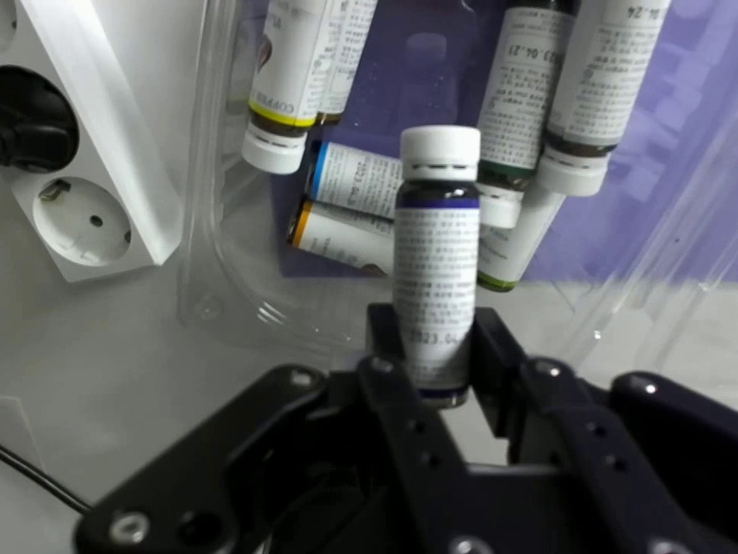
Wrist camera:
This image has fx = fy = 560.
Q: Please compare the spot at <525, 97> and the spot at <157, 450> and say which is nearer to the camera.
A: the spot at <525, 97>
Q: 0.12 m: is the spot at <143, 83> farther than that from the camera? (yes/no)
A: yes
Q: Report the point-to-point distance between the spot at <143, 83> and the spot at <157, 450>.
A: 0.230 m
